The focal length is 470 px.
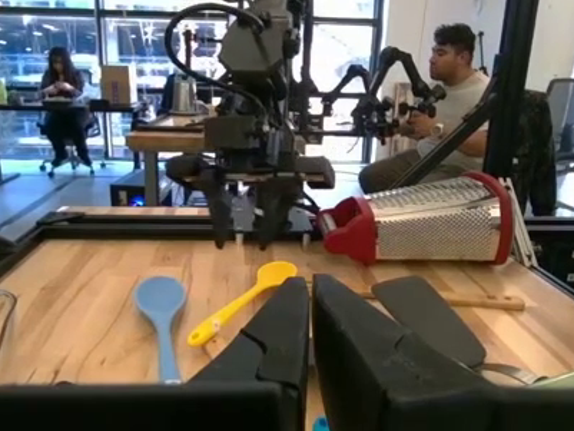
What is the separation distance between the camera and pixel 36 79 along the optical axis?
13.924ft

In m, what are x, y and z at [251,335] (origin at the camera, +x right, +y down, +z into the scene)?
(-0.006, 0.019, 0.074)

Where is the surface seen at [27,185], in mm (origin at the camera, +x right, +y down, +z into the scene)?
(-2282, -265, 3978)

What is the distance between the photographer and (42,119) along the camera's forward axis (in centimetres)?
394.9

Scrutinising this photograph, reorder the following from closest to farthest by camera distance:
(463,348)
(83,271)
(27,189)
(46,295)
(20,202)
1. (463,348)
2. (46,295)
3. (83,271)
4. (20,202)
5. (27,189)

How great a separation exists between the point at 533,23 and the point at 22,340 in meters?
0.786

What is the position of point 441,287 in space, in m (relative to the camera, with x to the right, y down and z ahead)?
(0.196, 0.091, 0.596)

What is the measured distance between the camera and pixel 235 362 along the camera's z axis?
0.065 m

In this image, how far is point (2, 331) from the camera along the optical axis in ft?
1.482

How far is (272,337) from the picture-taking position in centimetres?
7.3

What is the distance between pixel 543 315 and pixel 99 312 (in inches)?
19.76

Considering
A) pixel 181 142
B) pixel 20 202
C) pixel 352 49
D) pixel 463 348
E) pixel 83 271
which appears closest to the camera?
pixel 463 348

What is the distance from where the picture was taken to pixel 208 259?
0.662 m

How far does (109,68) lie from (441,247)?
3403 millimetres

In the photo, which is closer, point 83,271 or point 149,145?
point 83,271

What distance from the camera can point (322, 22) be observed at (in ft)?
13.881

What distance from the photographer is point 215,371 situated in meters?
0.063

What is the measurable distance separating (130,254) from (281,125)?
1.019 feet

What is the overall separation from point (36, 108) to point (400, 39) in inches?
119.03

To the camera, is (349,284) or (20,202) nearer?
(349,284)

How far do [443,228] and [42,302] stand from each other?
1.686 ft

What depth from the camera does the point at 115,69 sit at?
3447 mm

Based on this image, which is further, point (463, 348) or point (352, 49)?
point (352, 49)
